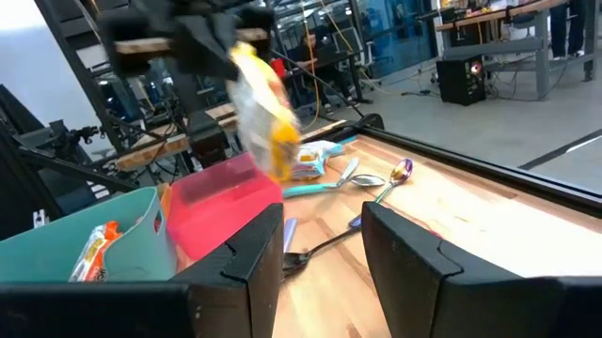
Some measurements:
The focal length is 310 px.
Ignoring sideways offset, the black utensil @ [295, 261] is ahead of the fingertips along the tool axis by 22 centimetres.
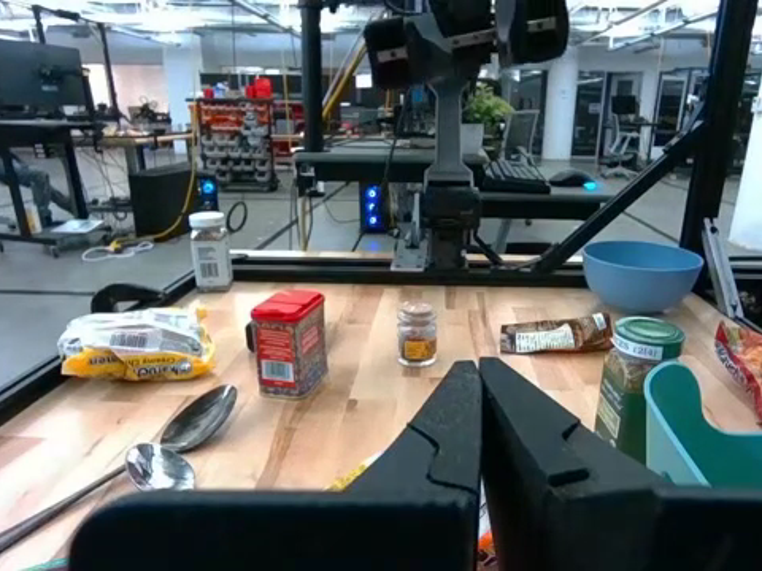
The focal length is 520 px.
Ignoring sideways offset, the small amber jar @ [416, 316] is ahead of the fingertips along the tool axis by 37 centimetres.
